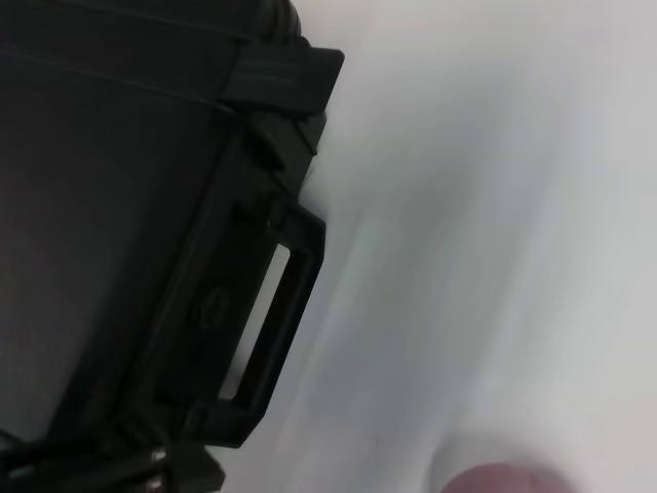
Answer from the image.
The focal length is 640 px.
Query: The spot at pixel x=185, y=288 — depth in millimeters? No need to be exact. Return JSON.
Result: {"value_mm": 253}
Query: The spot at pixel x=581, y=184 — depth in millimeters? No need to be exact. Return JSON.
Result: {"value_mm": 323}
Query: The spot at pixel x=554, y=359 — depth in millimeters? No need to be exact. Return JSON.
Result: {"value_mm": 314}
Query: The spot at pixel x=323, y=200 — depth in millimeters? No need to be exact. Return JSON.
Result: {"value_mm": 345}
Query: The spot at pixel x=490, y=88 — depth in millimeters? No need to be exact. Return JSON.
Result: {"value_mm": 337}
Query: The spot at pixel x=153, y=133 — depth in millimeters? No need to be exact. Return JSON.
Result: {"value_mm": 244}
